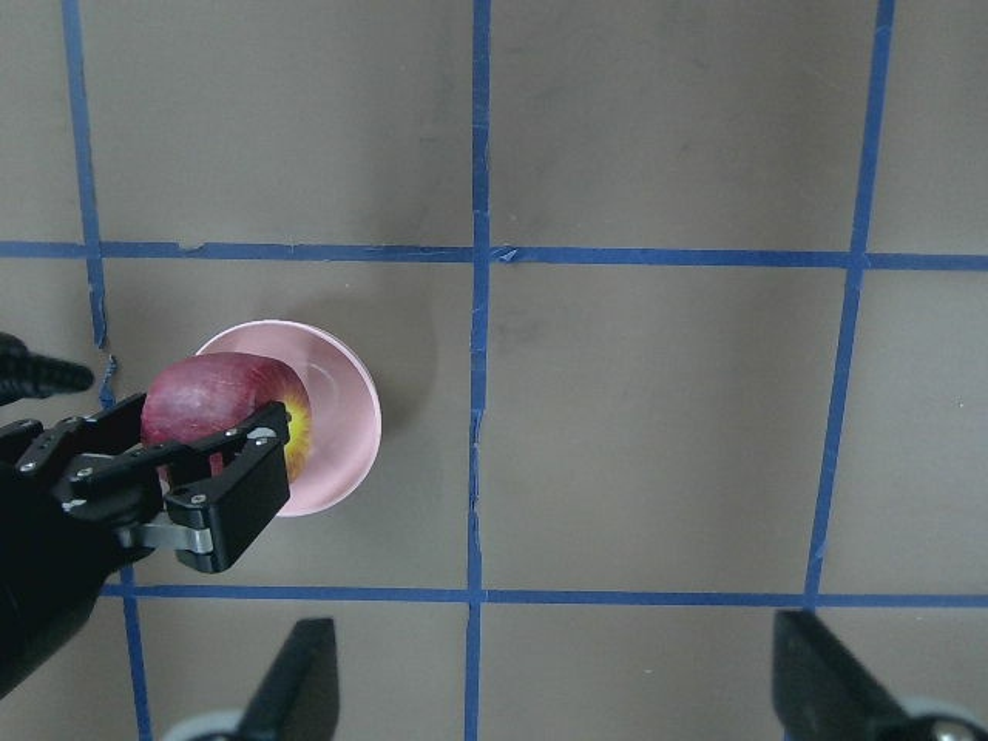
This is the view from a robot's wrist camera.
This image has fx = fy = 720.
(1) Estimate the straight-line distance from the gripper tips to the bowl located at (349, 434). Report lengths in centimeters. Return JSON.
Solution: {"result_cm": 31.0}
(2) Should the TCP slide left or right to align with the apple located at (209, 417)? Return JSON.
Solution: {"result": "left"}
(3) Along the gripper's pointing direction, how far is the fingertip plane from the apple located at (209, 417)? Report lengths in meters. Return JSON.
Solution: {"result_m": 0.162}
